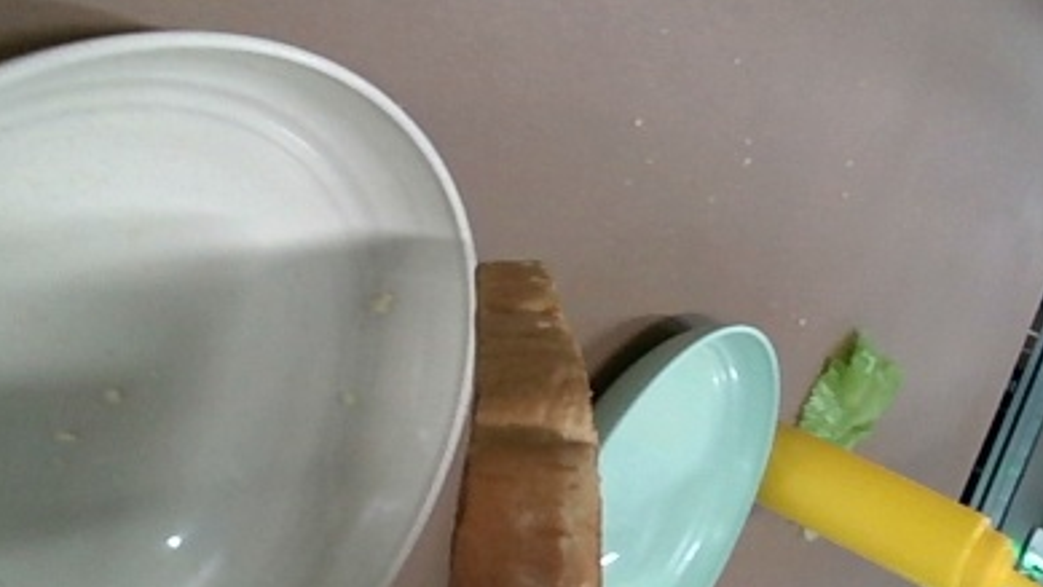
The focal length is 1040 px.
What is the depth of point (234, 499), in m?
0.272
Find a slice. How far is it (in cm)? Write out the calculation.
Location: (524, 518)
Opposite edges: (451, 574), (599, 574)
Apparent size = 599 - 451 = 148 px
Real size ≈ 1.7 cm
Distance = focal length * real size / apparent size = 1040 * 1.7 / 148 = 11.9 cm
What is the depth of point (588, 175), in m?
0.370
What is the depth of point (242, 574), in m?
0.282
